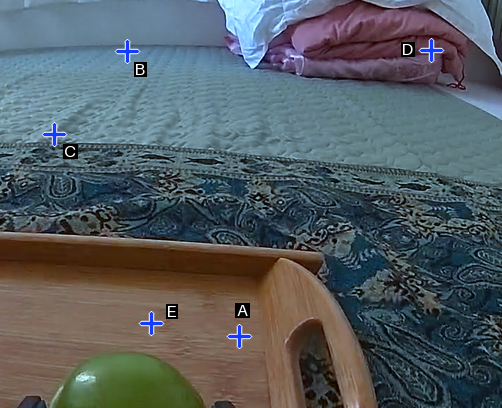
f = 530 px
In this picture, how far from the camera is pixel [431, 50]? around 126.2 cm
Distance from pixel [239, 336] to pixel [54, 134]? around 43.7 cm
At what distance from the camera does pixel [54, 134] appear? around 60.9 cm
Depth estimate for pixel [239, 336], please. around 27.2 cm
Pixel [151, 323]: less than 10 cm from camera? no
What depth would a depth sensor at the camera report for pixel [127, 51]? around 142.7 cm
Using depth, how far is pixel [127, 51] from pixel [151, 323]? around 128.8 cm
